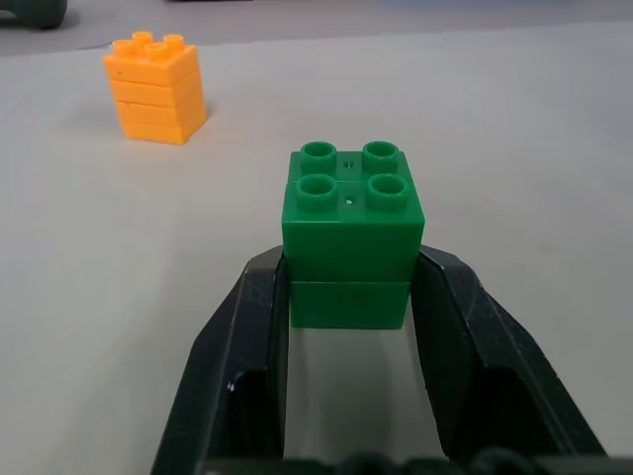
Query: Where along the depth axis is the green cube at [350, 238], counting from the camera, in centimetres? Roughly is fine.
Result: Roughly 9 cm from the viewpoint.
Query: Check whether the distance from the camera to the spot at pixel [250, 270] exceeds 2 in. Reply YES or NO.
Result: YES
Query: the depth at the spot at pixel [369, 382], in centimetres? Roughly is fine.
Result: The depth is 10 cm.
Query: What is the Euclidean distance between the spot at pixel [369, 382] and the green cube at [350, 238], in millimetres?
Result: Around 36 mm, point to point.
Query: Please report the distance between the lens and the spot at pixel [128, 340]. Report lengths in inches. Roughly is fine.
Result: Depth: 4 in.
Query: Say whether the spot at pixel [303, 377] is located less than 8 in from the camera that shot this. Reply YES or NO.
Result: YES
